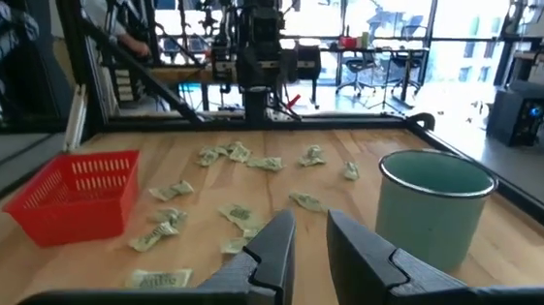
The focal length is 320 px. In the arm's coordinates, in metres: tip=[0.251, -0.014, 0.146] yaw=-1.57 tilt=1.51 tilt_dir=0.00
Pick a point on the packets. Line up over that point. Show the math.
Packets: pixel (237, 215)
Where the gripper would land: below the picture
Offset right in the picture: about -0.079 m
Offset up in the picture: about 0.258 m
Picture right, in the arm's axes = (cos(yaw), sin(yaw)) = (cos(-1.57), sin(-1.57)) = (0.001, -1.000)
Picture up, in the arm's axes = (-sin(yaw), cos(yaw)) = (1.000, 0.001)
Move = offset right * picture right + offset up * picture up = -0.079 * (0.001, -1.000) + 0.258 * (1.000, 0.001) = (0.258, 0.079) m
Target = tip + move = (0.251, -0.014) + (0.258, 0.079) = (0.509, 0.065) m
Distance to move = sqrt(0.258^2 + 0.079^2) = 0.270 m
Lined up already (within 0.02 m)? 0.270 >= 0.02, so no
